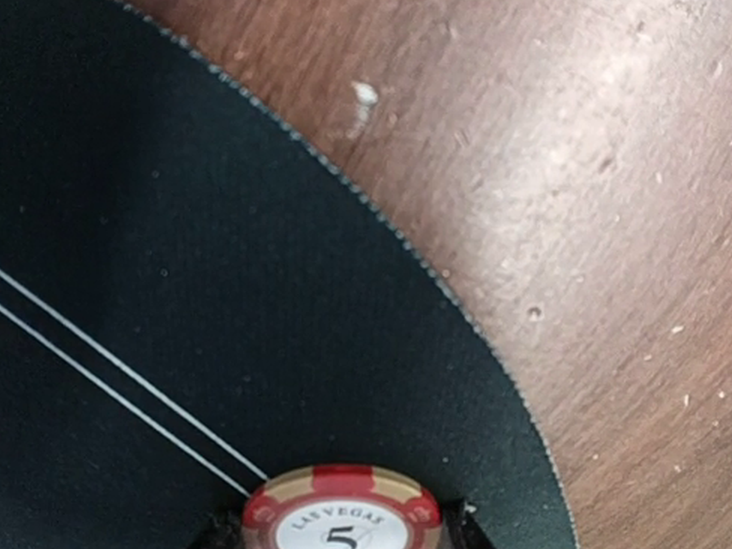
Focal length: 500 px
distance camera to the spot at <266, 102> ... 2.4 inches
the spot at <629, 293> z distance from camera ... 3.0 inches
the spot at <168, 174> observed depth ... 2.4 inches
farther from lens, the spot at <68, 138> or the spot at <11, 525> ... the spot at <11, 525>
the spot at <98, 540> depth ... 3.7 inches
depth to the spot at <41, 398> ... 3.0 inches
